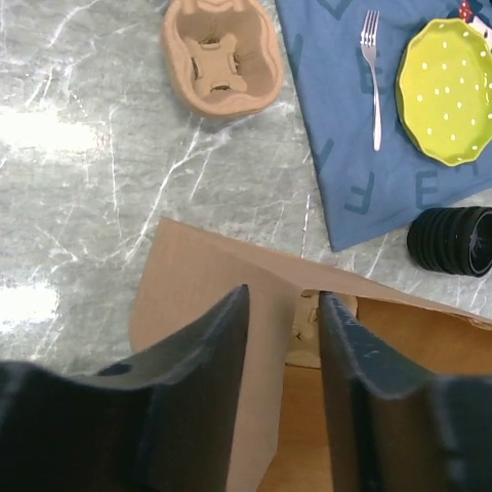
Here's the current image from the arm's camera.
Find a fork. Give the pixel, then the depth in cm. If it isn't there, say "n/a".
column 369, row 50, 49.7 centimeters
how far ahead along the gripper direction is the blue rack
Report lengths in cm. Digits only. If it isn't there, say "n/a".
n/a
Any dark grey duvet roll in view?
No.
